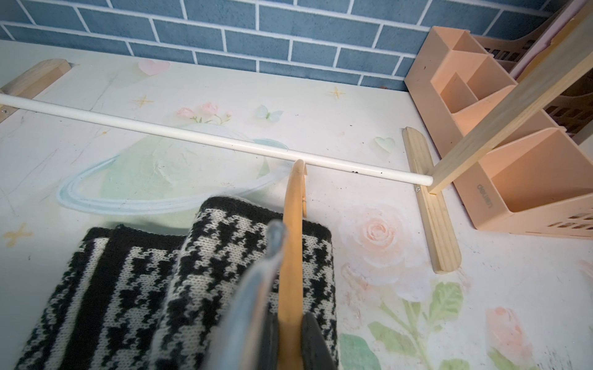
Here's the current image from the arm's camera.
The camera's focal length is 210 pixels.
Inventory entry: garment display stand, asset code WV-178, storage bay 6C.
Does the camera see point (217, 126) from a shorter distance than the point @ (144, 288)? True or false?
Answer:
false
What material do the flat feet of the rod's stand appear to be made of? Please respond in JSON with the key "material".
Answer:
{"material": "wood"}
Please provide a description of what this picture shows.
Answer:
A black and white knitted textile and a curved tan piece appear in front of a white rod on a stand, with a peach-coloured organizer to the right and a blue brick-patterned wall behind.
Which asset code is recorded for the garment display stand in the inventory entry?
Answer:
The recorded asset code is WV-178.
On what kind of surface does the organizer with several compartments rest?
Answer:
On a floral-patterned tabletop.
